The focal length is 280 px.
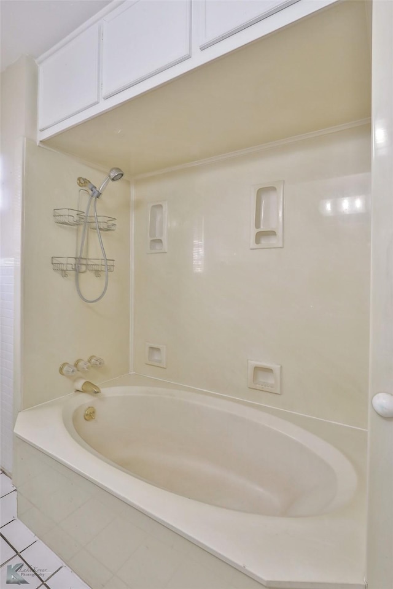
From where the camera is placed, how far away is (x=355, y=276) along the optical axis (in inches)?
53.2

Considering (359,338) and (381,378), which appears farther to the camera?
(359,338)

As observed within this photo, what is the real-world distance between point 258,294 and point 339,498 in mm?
976

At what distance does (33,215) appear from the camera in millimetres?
1540

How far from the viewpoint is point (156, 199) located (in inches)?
79.4

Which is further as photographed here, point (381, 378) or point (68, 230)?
point (68, 230)

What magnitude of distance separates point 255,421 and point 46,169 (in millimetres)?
1807

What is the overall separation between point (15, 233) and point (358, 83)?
1.74 m

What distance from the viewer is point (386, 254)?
0.61 m

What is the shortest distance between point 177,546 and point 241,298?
1165 millimetres

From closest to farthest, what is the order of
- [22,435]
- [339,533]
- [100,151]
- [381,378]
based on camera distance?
[381,378] → [339,533] → [22,435] → [100,151]

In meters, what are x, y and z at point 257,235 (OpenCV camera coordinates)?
(0.36, -0.35, 1.62)

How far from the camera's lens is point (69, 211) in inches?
65.9

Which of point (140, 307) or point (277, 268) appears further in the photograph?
point (140, 307)

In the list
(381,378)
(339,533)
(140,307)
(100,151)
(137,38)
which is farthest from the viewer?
(140,307)

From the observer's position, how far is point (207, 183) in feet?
5.88

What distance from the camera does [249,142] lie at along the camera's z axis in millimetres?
1542

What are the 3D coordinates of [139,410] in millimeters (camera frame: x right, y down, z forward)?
(-368, 743, 1787)

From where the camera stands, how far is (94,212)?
72.1 inches

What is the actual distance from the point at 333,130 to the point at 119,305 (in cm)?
169

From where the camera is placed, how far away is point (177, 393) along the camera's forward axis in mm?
1748

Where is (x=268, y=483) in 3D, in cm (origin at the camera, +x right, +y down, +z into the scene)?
(36, 95, 139)

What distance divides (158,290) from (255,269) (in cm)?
75
